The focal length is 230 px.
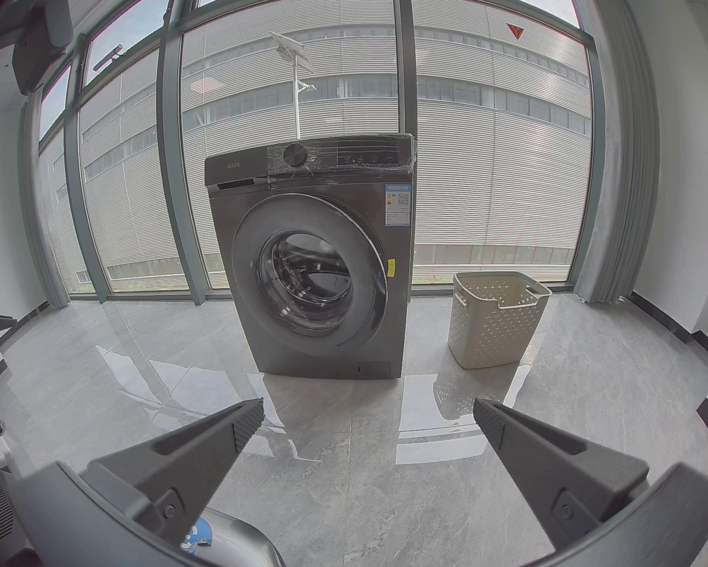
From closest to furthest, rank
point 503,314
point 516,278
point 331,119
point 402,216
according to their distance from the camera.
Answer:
1. point 402,216
2. point 503,314
3. point 516,278
4. point 331,119

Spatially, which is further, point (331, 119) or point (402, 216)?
point (331, 119)

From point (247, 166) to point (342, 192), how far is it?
269 millimetres

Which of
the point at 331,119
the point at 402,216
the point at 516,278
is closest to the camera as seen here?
the point at 402,216

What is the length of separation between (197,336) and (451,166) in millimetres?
1758

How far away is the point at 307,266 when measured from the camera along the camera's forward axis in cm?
68.8

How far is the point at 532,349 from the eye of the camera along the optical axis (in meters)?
0.895

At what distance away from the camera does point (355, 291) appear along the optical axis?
0.681 metres

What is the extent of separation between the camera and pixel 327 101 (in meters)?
1.053

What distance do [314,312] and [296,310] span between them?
5.9 cm

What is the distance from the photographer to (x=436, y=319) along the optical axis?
1212mm

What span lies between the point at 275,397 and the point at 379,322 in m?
0.503

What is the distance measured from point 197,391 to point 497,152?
1969 millimetres

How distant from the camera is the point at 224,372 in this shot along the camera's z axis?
2.938 feet

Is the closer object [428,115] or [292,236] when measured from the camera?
[292,236]

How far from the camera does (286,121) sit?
43.65 inches

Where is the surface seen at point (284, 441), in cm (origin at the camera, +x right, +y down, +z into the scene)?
(-22.9, 50.8, 62.1)

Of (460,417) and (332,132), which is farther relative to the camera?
(332,132)

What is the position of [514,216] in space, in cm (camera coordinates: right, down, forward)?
(104.5, -44.5, 124.3)

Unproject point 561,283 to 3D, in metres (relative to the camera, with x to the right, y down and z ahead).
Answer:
(1.686, -0.011, 1.414)

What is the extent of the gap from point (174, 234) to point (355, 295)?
1397 millimetres

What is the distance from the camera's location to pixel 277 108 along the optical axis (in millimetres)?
1074

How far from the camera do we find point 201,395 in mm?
769
